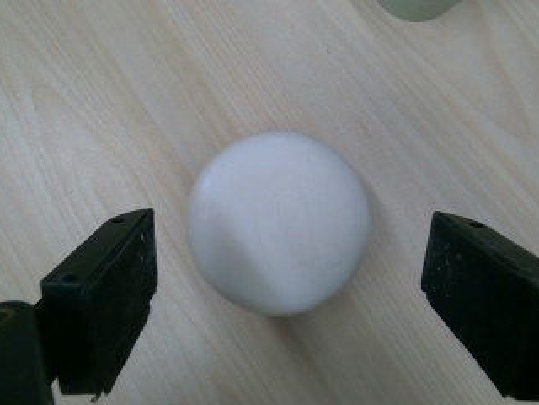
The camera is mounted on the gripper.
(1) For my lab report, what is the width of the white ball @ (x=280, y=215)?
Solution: 0.062 m
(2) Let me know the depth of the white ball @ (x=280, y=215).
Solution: 0.124 m
